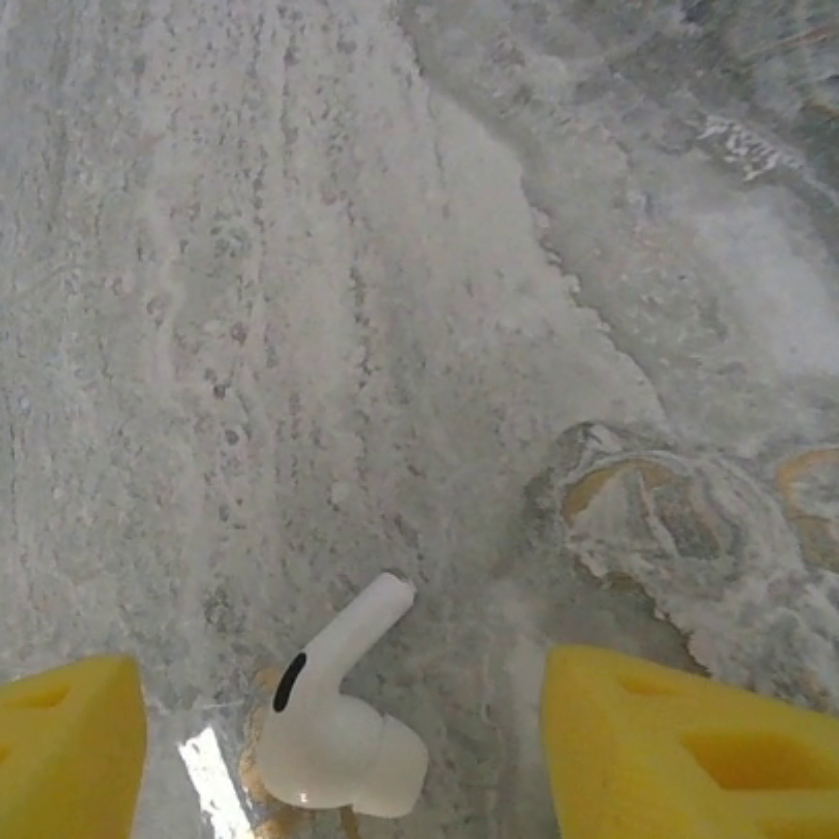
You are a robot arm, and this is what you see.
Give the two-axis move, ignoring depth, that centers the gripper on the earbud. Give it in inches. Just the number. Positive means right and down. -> (-0.1, 0.6)
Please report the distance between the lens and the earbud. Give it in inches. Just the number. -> 4.1
